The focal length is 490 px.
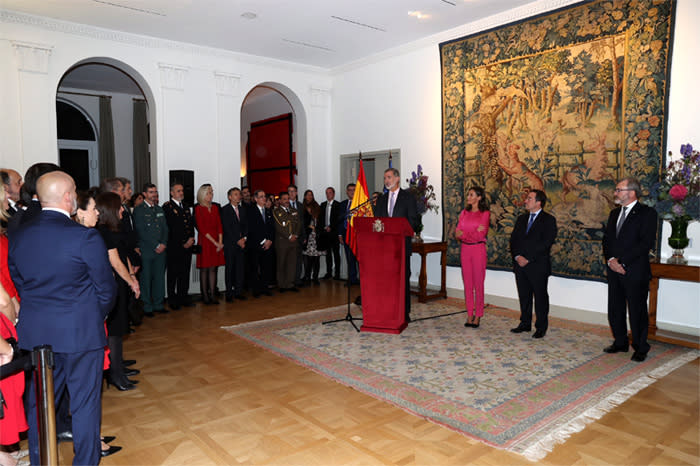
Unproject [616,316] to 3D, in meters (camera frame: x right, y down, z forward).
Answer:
(2.46, 0.77, 4.50)

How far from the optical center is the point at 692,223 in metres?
4.91

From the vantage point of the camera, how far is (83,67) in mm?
9516

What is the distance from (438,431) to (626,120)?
4.12m

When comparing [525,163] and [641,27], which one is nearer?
[641,27]

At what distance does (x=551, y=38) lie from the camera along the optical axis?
590 centimetres

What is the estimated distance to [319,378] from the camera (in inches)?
159

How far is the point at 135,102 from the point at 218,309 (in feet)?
24.6

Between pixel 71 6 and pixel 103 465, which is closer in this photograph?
pixel 103 465

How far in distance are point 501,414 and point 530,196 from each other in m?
2.54

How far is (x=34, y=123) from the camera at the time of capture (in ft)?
21.1

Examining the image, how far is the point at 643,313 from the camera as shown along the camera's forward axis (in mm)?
4391

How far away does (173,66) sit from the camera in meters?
7.50

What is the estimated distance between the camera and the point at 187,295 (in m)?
6.90

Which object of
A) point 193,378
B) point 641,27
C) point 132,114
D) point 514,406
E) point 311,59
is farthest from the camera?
point 132,114

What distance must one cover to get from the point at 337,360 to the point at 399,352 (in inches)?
24.3

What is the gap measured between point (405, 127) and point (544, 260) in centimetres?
362

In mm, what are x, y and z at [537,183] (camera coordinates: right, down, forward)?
(2338, -617, 6090)

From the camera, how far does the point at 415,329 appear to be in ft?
17.9

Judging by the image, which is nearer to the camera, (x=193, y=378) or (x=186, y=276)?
(x=193, y=378)

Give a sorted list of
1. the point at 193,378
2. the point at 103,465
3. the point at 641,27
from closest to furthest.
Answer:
the point at 103,465 < the point at 193,378 < the point at 641,27

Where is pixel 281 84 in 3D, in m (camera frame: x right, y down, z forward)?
(-1.23, -2.67, 8.80)

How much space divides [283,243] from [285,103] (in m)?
4.81
